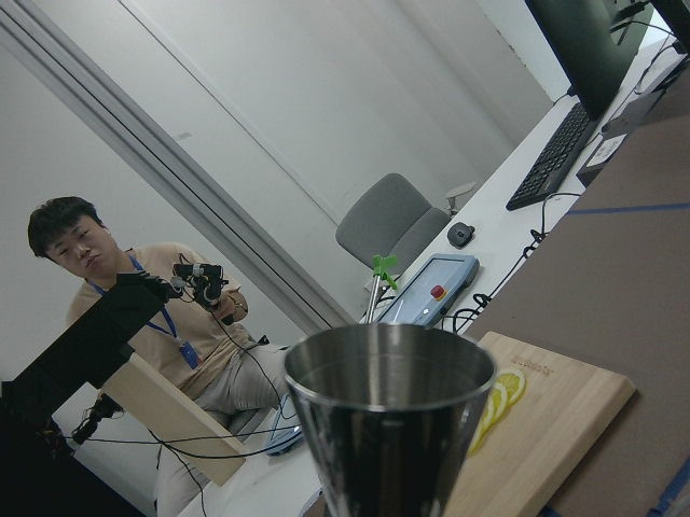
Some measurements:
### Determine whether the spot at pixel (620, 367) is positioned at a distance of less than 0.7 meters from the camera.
Yes

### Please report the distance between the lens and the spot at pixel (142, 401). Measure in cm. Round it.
122

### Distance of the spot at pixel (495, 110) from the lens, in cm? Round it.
254

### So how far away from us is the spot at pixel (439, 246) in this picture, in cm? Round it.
142

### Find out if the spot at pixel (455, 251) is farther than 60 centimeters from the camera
Yes

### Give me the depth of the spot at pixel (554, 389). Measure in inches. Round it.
20

